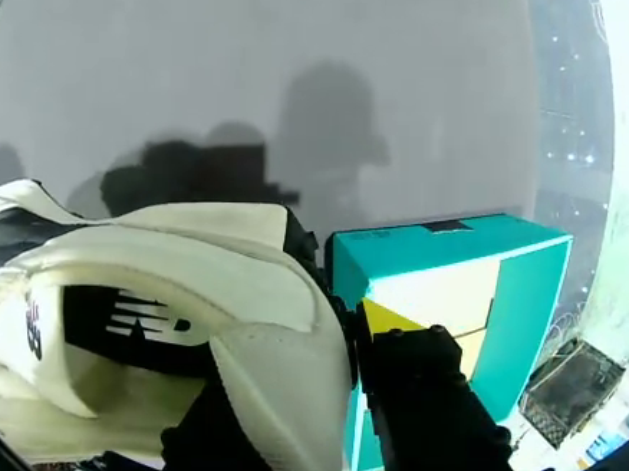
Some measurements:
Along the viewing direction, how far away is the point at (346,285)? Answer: 33 cm.
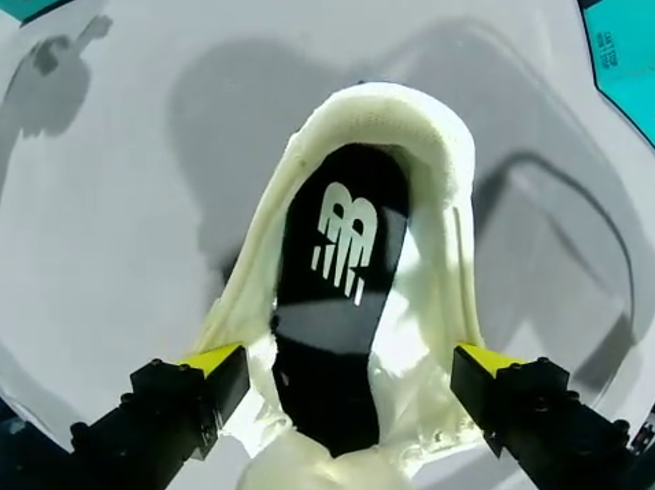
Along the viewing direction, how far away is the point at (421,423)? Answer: 11 cm.
